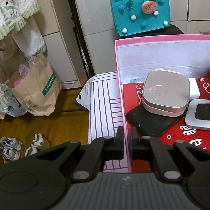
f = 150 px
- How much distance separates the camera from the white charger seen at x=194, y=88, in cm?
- 23.7 cm
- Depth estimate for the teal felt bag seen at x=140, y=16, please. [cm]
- 67.4 cm
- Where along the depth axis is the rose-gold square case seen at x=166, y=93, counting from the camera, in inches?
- 8.6 in
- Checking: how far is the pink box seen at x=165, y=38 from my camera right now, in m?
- 0.232 m
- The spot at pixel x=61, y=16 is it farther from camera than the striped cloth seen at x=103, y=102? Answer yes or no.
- Yes
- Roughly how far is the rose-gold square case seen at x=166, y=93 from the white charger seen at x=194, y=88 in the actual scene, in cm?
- 6.7 cm
